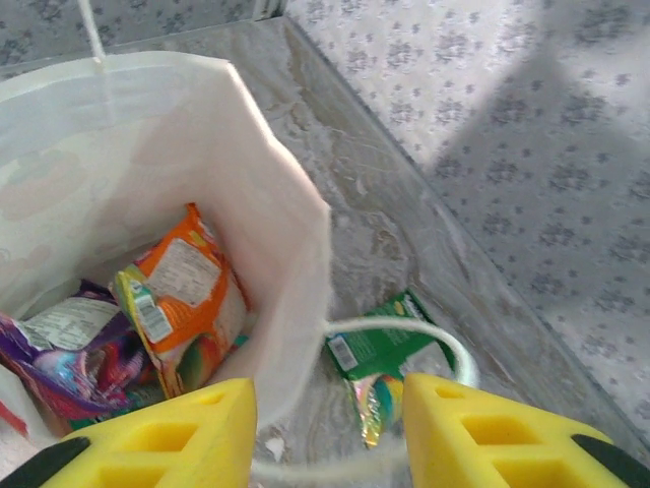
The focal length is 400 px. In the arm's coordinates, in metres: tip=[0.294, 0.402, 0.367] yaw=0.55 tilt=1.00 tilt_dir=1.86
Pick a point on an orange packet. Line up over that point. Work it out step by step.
Orange packet: at (183, 295)
Spot straight below the gripper: (201, 448)
Gap right in the picture ≈ -0.037 m
Gap up in the picture ≈ 0.106 m
Picture right, in the arm's axes = (cos(yaw), sin(yaw)) = (cos(0.55), sin(0.55)) = (0.853, 0.523)
Picture up, in the arm's axes = (-sin(yaw), cos(yaw)) = (-0.523, 0.853)
Move = gap right * picture right + gap up * picture up = -0.037 * (0.853, 0.523) + 0.106 * (-0.523, 0.853) = (-0.087, 0.071) m
Target = tip + move = (0.294, 0.402) + (-0.087, 0.071) = (0.207, 0.473) m
Distance to move = sqrt((-0.087)^2 + 0.071^2) = 0.112 m
Lined up before the move (within 0.02 m)? 0.112 >= 0.02, so no
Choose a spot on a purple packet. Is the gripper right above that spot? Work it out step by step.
Purple packet: at (71, 366)
Spot straight below the gripper: (201, 448)
Gap right in the picture ≈ -0.097 m
Gap up in the picture ≈ 0.042 m
Picture right, in the arm's axes = (cos(yaw), sin(yaw)) = (cos(0.55), sin(0.55)) = (0.853, 0.523)
Picture up, in the arm's axes = (-sin(yaw), cos(yaw)) = (-0.523, 0.853)
Move = gap right * picture right + gap up * picture up = -0.097 * (0.853, 0.523) + 0.042 * (-0.523, 0.853) = (-0.105, -0.015) m
Target = tip + move = (0.294, 0.402) + (-0.105, -0.015) = (0.189, 0.387) m
Distance to move = sqrt((-0.105)^2 + (-0.015)^2) = 0.106 m
Lined up (within 0.02 m)? 0.106 >= 0.02, so no
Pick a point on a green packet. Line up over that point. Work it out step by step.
Green packet: at (381, 361)
Spot straight below the gripper: (201, 448)
Gap right in the picture ≈ 0.178 m
Gap up in the picture ≈ 0.084 m
Picture right, in the arm's axes = (cos(yaw), sin(yaw)) = (cos(0.55), sin(0.55)) = (0.853, 0.523)
Picture up, in the arm's axes = (-sin(yaw), cos(yaw)) = (-0.523, 0.853)
Move = gap right * picture right + gap up * picture up = 0.178 * (0.853, 0.523) + 0.084 * (-0.523, 0.853) = (0.108, 0.165) m
Target = tip + move = (0.294, 0.402) + (0.108, 0.165) = (0.402, 0.567) m
Distance to move = sqrt(0.108^2 + 0.165^2) = 0.197 m
Lined up before the move (within 0.02 m)? 0.197 >= 0.02, so no
